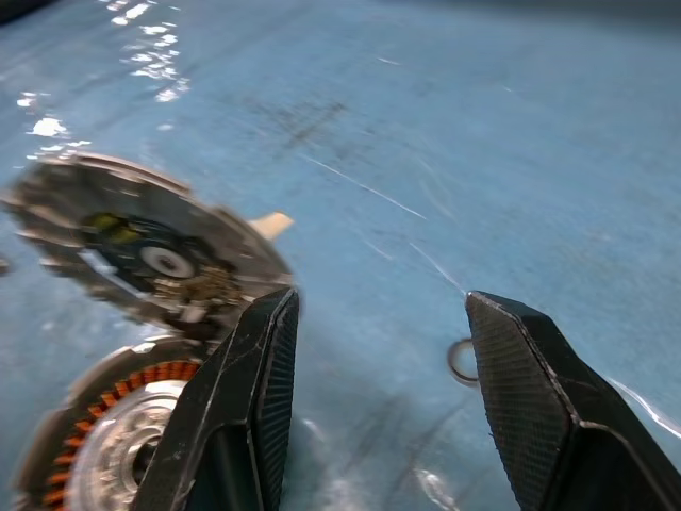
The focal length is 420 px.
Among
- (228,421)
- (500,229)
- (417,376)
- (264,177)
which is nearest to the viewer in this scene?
(228,421)

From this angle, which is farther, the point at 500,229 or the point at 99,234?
the point at 500,229

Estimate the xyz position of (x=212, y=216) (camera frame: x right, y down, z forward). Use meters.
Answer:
(-0.033, -0.011, 0.114)

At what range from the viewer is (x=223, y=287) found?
143 mm

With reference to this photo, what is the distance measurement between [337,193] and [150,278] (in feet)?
0.44

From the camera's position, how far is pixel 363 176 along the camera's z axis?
0.26 metres

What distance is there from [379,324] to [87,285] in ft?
0.40

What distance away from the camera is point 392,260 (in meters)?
0.22

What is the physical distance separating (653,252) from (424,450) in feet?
0.46

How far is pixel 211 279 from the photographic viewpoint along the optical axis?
0.463 ft

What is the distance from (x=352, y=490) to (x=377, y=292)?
88 millimetres

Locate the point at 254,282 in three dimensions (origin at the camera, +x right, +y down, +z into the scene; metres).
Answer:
(-0.025, 0.008, 0.136)

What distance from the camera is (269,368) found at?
0.07 metres

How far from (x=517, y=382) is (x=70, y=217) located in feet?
0.42

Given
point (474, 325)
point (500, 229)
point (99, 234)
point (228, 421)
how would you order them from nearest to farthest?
point (228, 421)
point (474, 325)
point (99, 234)
point (500, 229)

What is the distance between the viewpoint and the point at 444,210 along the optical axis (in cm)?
23.1

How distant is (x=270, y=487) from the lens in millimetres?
70

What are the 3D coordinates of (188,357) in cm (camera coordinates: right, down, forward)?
(-6.0, 4.2, 17.4)

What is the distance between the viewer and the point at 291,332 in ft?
0.30

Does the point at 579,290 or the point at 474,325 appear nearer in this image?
the point at 474,325

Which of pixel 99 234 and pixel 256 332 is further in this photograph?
pixel 99 234

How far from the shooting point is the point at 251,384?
0.07m
